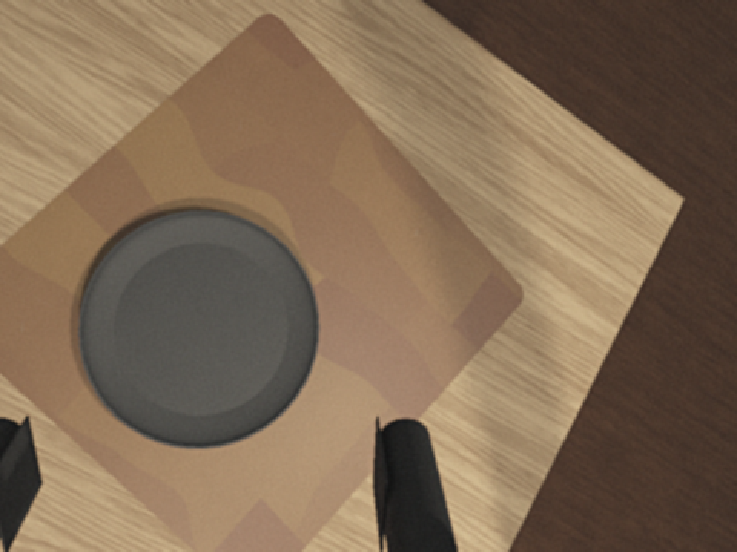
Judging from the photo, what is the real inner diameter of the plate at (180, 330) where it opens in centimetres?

16 cm.

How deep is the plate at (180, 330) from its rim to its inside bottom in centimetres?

1 cm.

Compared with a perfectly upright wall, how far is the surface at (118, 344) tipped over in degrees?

87 deg.

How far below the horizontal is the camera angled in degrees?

71 deg.

